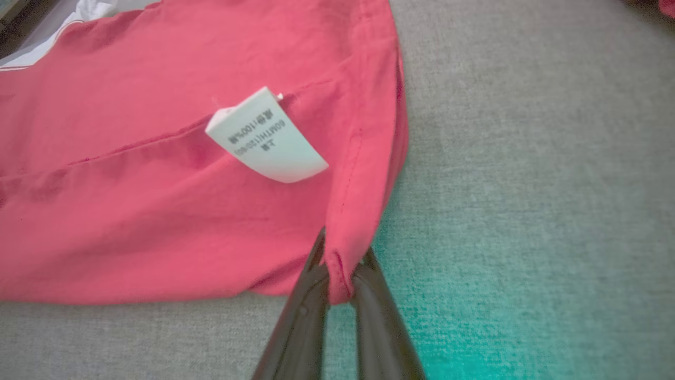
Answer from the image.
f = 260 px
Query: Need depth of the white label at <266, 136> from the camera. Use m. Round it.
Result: 0.09
